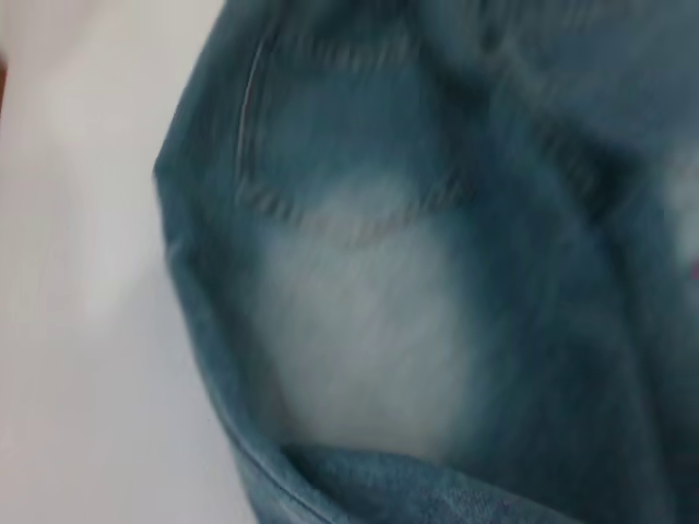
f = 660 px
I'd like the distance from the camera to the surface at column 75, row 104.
40.3cm.
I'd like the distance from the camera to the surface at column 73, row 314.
31.2cm.
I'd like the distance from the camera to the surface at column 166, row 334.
30.2cm.
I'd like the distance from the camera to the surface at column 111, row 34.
44.1cm.
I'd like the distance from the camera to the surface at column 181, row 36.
43.5cm.
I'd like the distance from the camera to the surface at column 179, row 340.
29.9cm.
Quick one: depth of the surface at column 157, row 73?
41.5cm.
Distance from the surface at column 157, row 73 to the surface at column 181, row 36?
3.7cm.
